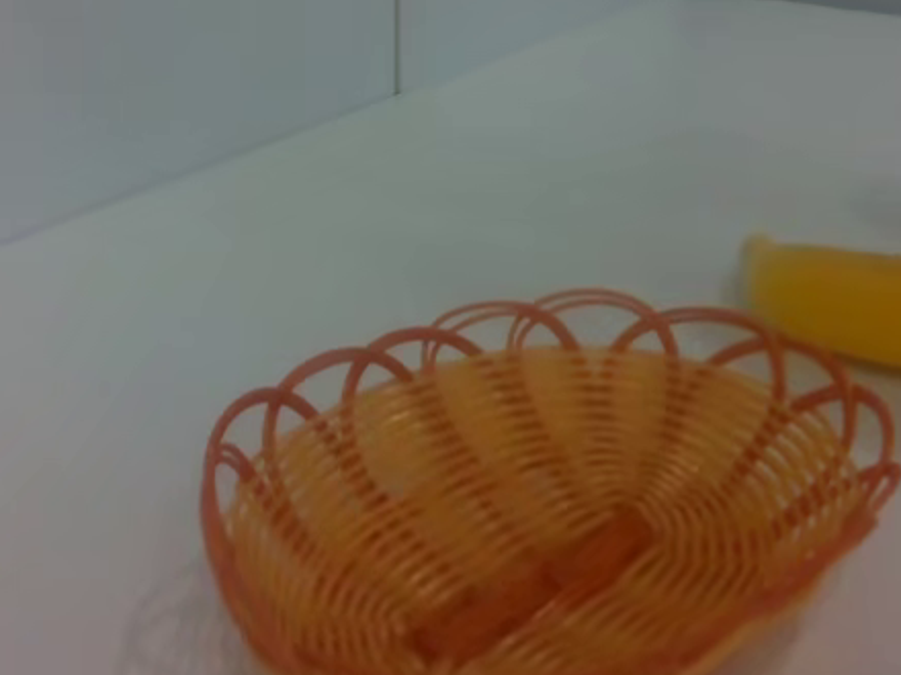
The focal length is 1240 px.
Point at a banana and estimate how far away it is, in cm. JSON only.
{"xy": [856, 305], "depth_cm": 41.1}
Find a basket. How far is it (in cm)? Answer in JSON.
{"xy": [551, 549], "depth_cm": 31.6}
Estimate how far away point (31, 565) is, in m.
0.33
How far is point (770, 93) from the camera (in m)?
0.68
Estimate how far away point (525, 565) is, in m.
0.31
